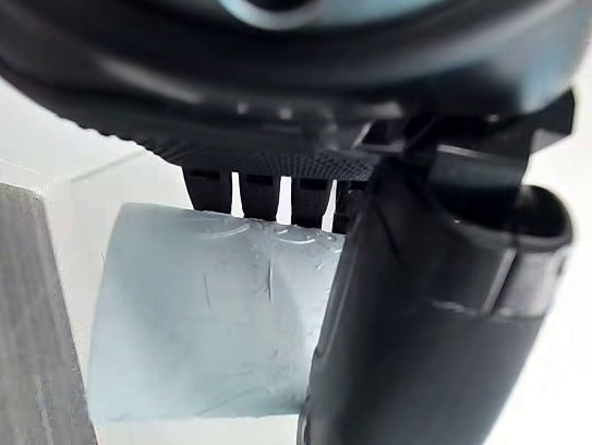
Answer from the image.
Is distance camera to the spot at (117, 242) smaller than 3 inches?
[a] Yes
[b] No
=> b
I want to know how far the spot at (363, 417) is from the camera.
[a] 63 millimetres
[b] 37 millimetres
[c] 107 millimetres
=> a
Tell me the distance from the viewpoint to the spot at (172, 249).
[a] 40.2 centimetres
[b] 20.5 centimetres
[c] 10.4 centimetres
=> c
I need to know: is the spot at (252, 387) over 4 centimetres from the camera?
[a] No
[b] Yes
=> b
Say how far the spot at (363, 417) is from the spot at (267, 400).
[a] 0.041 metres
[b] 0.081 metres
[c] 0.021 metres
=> a
